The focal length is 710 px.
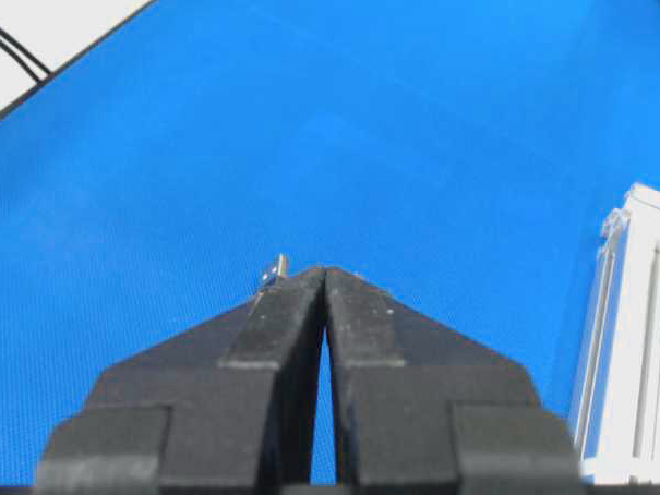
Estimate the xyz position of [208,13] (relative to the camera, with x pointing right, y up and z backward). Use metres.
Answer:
(-0.064, 0.123, -0.375)

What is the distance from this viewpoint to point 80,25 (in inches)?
13.86

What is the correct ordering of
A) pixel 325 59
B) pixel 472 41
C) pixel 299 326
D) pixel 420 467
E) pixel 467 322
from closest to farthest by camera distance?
pixel 420 467 → pixel 299 326 → pixel 467 322 → pixel 325 59 → pixel 472 41

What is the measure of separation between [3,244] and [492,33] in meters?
0.30

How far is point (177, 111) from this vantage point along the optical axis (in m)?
0.32

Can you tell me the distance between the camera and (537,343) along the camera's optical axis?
276 millimetres

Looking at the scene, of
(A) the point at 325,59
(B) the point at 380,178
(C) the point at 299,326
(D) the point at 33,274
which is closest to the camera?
(C) the point at 299,326

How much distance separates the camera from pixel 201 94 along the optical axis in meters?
0.33

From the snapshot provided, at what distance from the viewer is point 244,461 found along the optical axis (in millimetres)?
77

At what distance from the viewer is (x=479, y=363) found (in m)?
0.09

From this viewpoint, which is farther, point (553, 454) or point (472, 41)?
point (472, 41)

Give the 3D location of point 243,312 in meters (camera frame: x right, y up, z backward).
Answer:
(-0.015, -0.011, -0.120)

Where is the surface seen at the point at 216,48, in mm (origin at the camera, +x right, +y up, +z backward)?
(-57, 100, -356)

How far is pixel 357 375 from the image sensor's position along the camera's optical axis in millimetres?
94

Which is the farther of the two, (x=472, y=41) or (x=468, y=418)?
(x=472, y=41)

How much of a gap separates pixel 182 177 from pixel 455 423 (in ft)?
0.76

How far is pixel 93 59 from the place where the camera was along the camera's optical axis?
0.33 meters

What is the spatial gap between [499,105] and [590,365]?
0.16m

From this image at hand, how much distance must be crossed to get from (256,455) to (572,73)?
38.3 cm

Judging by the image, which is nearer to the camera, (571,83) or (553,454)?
(553,454)

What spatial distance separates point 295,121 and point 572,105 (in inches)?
6.32

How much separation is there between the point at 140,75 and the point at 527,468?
11.61 inches

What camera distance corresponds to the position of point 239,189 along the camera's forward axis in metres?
0.30
